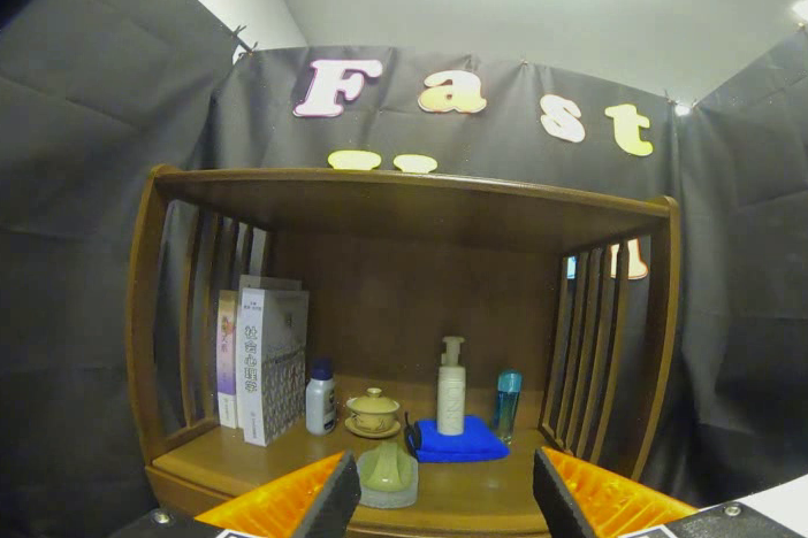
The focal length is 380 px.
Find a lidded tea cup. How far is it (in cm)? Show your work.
Location: (373, 412)
Edge pixels: (345, 413), (402, 413)
Span in pixels = 402 - 345 = 57 px
True span ≈ 8.5 cm
Distance from the camera = focal length · true span / span in pixels = 380 · 8.5 / 57 = 56.7 cm
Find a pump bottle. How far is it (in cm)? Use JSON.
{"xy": [451, 386], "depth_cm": 56.3}
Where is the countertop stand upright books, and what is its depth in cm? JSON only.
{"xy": [267, 361], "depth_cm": 45.7}
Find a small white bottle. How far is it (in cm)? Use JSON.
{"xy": [320, 398], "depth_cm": 51.3}
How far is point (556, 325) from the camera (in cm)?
63.1
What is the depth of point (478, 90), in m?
1.143
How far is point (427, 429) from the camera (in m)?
0.555
